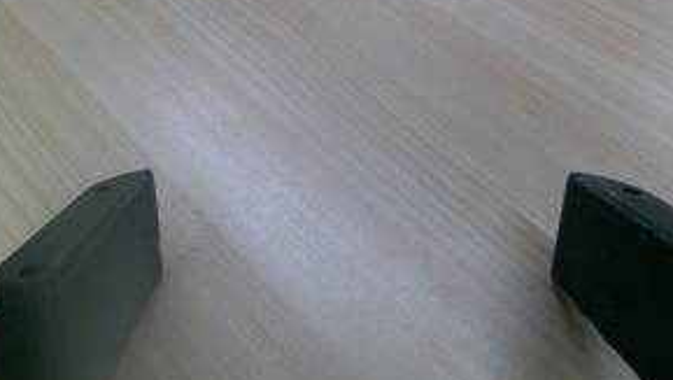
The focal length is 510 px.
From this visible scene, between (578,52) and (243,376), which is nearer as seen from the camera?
(243,376)

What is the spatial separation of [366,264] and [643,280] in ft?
0.162

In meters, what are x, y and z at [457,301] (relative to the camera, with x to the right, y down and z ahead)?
(0.024, 0.022, 0.103)

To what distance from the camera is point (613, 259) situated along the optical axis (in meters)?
0.077

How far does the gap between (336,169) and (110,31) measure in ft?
0.238

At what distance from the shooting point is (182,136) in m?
0.117

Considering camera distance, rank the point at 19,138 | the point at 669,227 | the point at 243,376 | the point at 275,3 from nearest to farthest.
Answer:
the point at 669,227 < the point at 243,376 < the point at 19,138 < the point at 275,3

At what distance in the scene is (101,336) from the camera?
6.9cm

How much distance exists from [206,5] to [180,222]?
0.210 feet

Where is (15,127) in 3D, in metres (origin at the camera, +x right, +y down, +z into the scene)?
(-0.077, -0.015, 0.116)

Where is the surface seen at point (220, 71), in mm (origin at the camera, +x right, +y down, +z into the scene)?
(-30, -30, 126)

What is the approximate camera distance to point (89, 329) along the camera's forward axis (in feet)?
0.215

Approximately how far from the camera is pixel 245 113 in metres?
0.120

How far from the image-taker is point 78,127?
11.7 cm

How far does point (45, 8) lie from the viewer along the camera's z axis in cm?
13.3

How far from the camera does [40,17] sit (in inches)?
5.19

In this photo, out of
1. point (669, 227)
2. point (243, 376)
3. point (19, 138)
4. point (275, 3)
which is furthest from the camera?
point (275, 3)

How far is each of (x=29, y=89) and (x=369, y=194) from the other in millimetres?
88

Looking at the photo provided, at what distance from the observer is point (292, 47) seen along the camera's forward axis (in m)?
0.130

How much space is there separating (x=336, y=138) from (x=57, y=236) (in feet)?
0.220

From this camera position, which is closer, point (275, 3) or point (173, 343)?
point (173, 343)

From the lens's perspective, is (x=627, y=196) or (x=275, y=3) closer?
(x=627, y=196)
